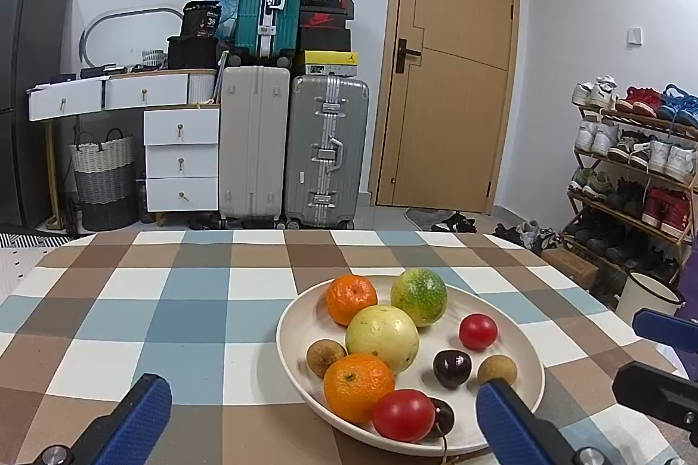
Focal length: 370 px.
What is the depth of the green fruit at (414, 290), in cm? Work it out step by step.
Physical size ≈ 6.0 cm
Edges: (399, 276), (443, 315)
Size in the image = sqrt((443 - 399)^2 + (315 - 276)^2) = 59 px
Distance = focal length * physical size / size in the image = 370 * 6.0 / 59 = 37.6 cm
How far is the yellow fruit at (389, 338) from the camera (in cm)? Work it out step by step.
Physical size ≈ 6.0 cm
Edges: (351, 320), (417, 352)
Size in the image = sqrt((417 - 351)^2 + (352 - 320)^2) = 73 px
Distance = focal length * physical size / size in the image = 370 * 6.0 / 73 = 30.4 cm
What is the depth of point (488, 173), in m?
2.64
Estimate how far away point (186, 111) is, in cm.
167.3
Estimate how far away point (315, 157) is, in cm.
183.4
